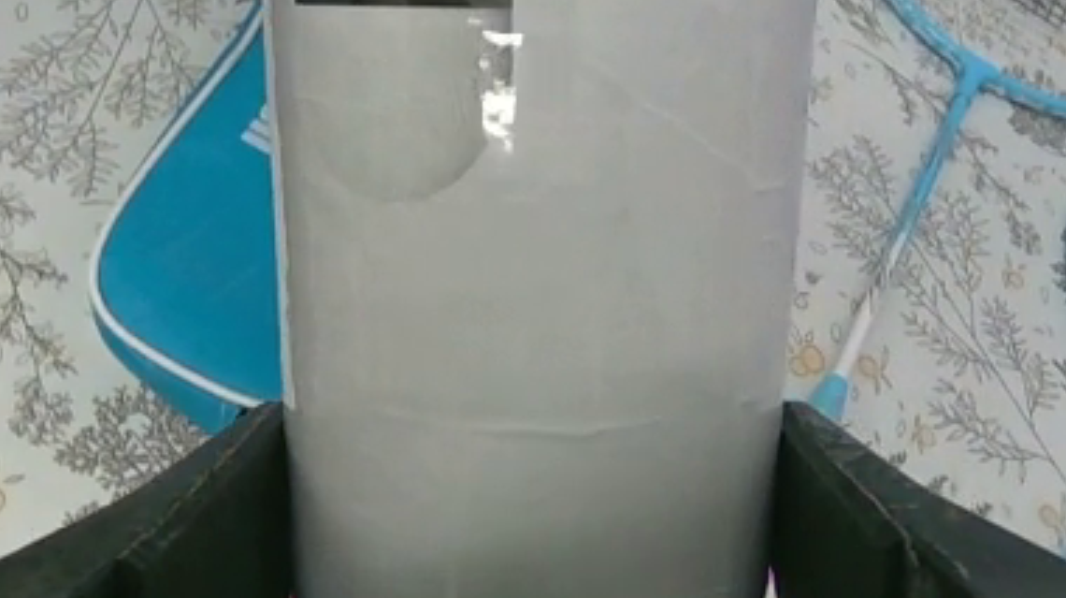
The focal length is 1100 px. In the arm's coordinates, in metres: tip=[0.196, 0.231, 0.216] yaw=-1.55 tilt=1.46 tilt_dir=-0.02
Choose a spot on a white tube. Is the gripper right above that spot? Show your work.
White tube: pixel (542, 105)
Going straight down, the gripper lands at: (525, 435)
Gap right in the picture ≈ -0.016 m
Gap up in the picture ≈ 0.002 m
Picture right, in the arm's axes = (cos(yaw), sin(yaw)) = (cos(-1.55), sin(-1.55)) = (0.021, -1.000)
Picture up, in the arm's axes = (-sin(yaw), cos(yaw)) = (1.000, 0.021)
Move = gap right × picture right + gap up × picture up = -0.016 × (0.021, -1.000) + 0.002 × (1.000, 0.021) = (0.002, 0.016) m
Goal = tip + move = (0.196, 0.231) + (0.002, 0.016) = (0.198, 0.247) m
Length of the move = √(0.002² + 0.016²) = 0.016 m
Lined up (within 0.02 m)? 0.016 < 0.02, so yes
